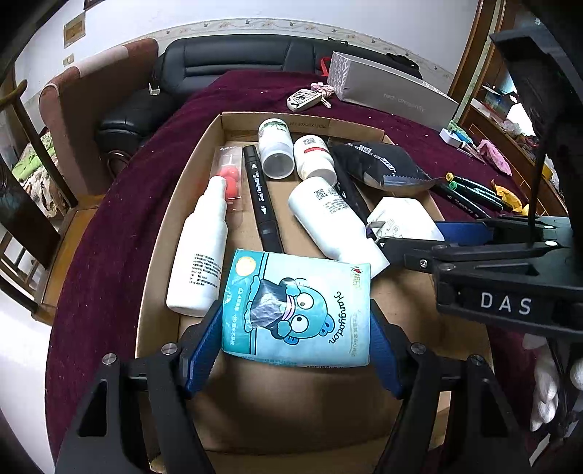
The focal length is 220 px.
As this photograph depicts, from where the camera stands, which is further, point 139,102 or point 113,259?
point 139,102

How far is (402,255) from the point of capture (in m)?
0.120

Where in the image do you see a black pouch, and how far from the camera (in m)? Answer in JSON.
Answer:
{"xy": [379, 164], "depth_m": 0.160}

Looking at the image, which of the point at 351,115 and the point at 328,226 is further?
the point at 351,115

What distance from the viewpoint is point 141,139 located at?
31.52 inches

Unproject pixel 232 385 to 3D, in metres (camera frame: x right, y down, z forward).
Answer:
(-0.033, 0.076, 0.103)

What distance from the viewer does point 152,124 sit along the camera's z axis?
0.818 metres

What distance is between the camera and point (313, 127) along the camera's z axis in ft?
0.757

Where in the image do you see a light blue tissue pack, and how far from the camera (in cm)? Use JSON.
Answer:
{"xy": [297, 308], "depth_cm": 9.9}

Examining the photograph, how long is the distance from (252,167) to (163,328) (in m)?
0.143

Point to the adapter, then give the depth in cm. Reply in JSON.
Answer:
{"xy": [405, 221], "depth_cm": 14.2}

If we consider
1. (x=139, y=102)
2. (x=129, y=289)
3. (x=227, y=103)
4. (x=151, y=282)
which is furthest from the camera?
(x=139, y=102)

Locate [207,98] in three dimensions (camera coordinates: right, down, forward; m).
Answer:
(-0.143, -0.248, 0.296)

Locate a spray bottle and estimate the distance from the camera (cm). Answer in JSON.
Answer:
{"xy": [202, 252], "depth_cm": 11.7}

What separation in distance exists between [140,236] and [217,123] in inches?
5.62

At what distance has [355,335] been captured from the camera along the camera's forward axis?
0.313 feet

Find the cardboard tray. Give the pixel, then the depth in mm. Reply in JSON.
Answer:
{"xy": [363, 129], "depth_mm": 233}

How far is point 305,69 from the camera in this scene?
100.8cm

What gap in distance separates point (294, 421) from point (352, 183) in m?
0.187

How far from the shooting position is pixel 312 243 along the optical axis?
0.163 m

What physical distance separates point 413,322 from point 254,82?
0.515 m

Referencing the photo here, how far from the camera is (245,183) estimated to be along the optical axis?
0.185 meters
